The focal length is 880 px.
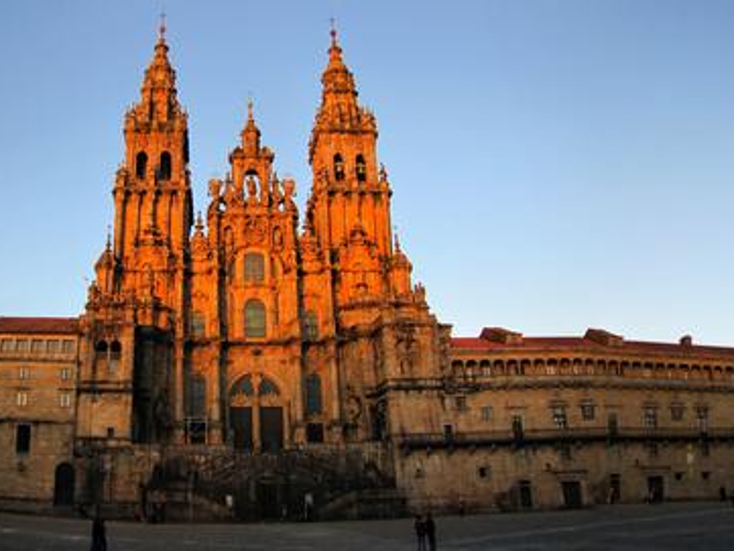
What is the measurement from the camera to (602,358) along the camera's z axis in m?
68.7

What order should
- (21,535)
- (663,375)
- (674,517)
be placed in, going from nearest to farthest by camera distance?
(21,535) < (674,517) < (663,375)

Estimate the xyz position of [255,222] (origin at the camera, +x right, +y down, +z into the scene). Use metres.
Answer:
(-9.84, -4.64, 76.33)

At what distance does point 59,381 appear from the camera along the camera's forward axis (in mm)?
62764

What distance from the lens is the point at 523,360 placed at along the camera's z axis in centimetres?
6729

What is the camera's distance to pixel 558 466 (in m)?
65.0

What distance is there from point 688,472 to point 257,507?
3338cm

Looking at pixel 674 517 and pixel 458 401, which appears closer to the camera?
pixel 674 517

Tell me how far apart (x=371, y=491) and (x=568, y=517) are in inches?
516

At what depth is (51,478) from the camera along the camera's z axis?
2360 inches

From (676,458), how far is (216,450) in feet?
114

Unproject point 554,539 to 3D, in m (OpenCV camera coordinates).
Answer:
(7.86, 11.17, 37.75)

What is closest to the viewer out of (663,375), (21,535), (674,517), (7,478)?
(21,535)

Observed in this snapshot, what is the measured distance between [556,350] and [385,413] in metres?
13.7

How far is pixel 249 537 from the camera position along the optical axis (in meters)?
41.3

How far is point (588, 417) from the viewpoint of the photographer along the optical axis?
66.9 m

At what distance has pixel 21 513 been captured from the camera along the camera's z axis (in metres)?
57.0

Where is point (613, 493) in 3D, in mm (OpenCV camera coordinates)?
(17895, 15910, 65653)

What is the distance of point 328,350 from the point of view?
71975mm

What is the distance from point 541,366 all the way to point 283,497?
22.4 metres

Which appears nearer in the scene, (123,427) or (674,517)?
(674,517)

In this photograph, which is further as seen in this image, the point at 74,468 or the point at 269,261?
the point at 269,261

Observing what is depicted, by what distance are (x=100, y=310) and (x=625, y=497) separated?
41465mm
